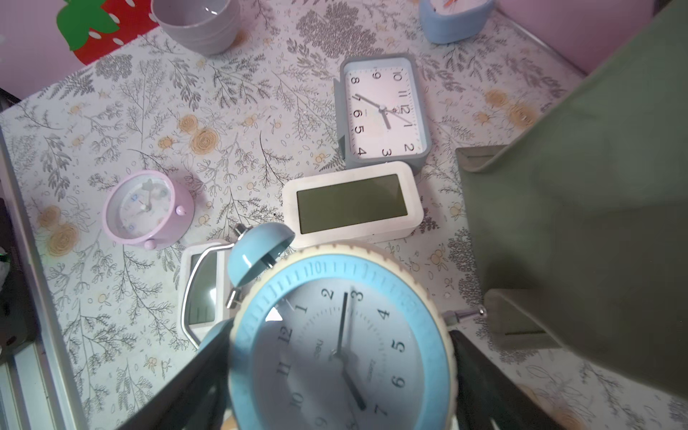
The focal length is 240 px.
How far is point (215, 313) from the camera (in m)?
0.23
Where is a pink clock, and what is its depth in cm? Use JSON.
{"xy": [149, 205], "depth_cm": 28.3}
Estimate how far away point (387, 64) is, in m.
0.32
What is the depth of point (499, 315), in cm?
24.8
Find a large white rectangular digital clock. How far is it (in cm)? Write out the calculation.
Location: (361, 203)
Edges: (284, 220), (418, 196)
Size in pixels = √((418 − 284)² + (220 − 196)²) = 136 px
True size ≈ 13.8 cm
Distance from the camera = focal length × true size / size in pixels = 240 × 13.8 / 136 = 24.4 cm
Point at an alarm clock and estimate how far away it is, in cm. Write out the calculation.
Location: (383, 132)
Edges: (336, 120), (424, 112)
Size in pixels = √((424 − 336)² + (120 − 112)²) = 88 px
True size ≈ 10.5 cm
Distance from the camera = focal length × true size / size in pixels = 240 × 10.5 / 88 = 28.6 cm
